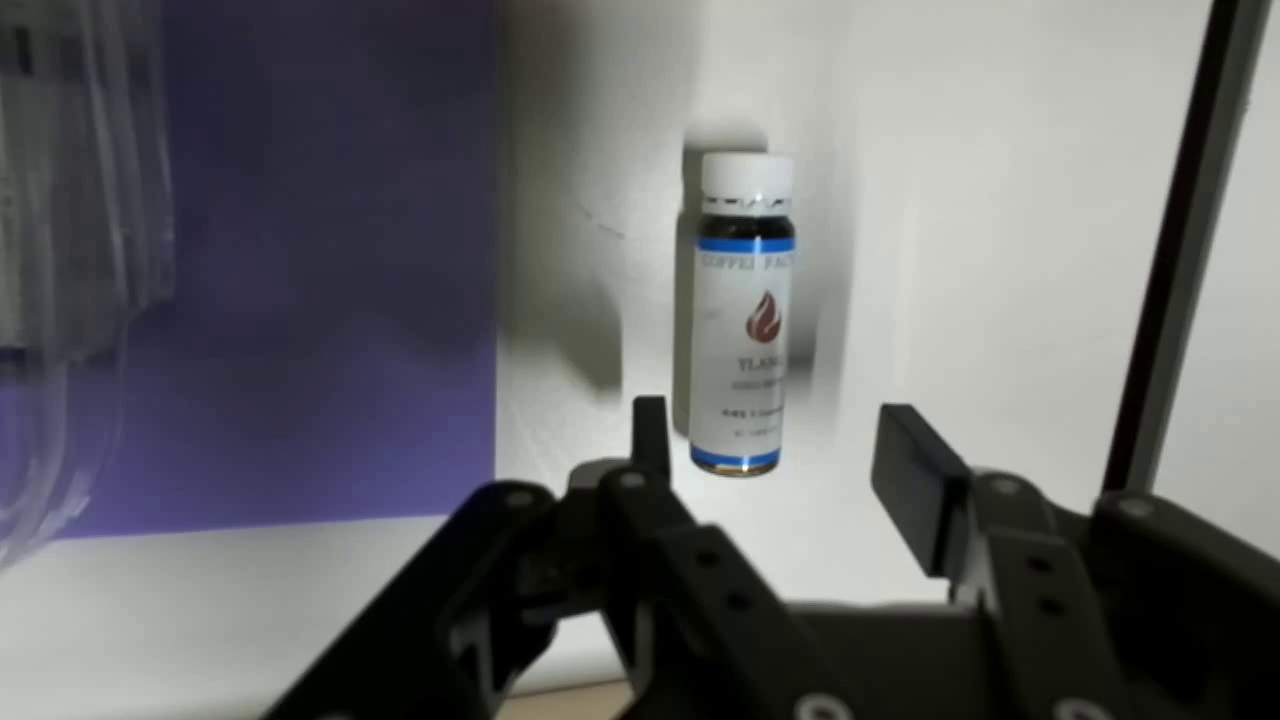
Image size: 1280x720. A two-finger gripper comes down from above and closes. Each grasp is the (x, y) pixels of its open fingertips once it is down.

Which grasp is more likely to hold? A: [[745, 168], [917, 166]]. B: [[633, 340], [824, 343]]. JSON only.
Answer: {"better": "B", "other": "finger_hits_object"}

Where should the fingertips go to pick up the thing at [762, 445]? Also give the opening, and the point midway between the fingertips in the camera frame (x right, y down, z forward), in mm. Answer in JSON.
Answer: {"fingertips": [[645, 321], [816, 315]], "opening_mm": 46, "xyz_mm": [23, -12, 190]}

